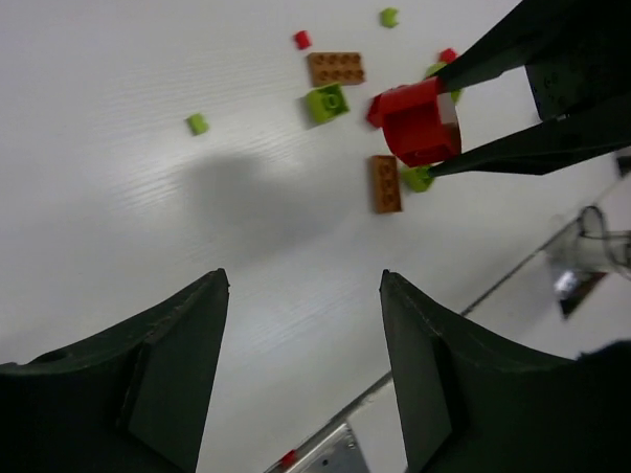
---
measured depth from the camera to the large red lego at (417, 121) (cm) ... 22.0
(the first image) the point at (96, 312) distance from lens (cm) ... 30.1
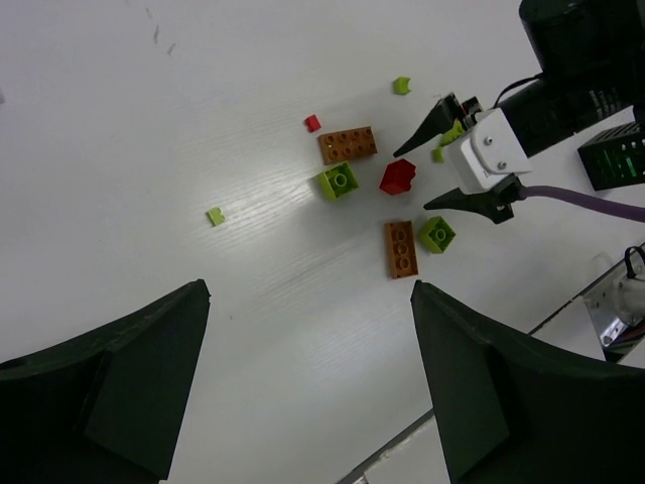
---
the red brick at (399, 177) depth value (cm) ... 43.2
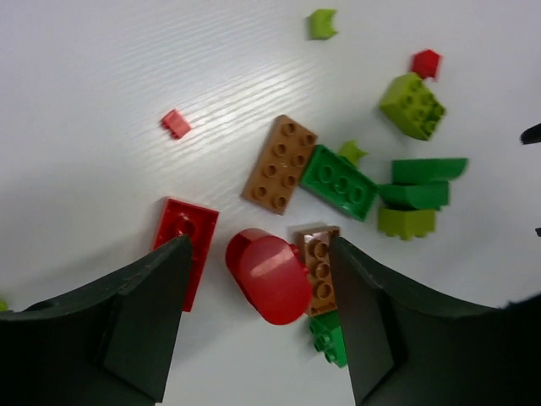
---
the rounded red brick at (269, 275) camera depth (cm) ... 20.9
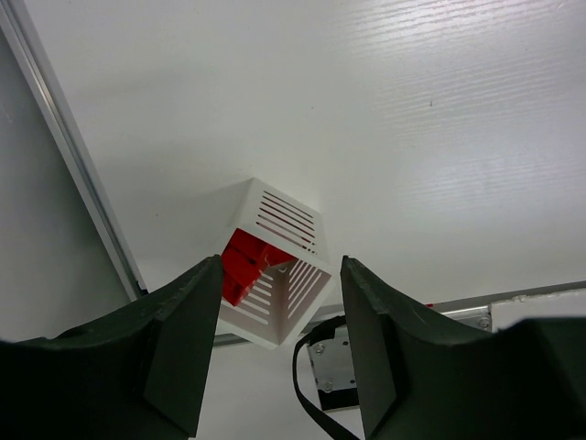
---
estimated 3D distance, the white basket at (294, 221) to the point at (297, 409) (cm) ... 28.2
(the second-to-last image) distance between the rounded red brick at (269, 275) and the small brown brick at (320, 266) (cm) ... 5.6
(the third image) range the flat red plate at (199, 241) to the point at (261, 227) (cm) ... 5.0
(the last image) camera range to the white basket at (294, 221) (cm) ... 29.4
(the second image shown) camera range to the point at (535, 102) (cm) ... 30.1
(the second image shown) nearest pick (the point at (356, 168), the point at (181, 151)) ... point at (181, 151)
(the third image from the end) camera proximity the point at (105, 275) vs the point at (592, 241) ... point at (105, 275)
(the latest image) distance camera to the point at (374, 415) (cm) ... 9.1
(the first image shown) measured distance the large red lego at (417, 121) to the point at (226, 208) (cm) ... 19.4
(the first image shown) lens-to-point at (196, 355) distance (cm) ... 11.7
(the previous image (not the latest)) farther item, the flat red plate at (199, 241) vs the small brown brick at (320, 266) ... small brown brick
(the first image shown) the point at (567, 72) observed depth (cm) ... 22.2
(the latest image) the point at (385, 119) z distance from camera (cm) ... 30.6
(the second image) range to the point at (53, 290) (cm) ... 32.4
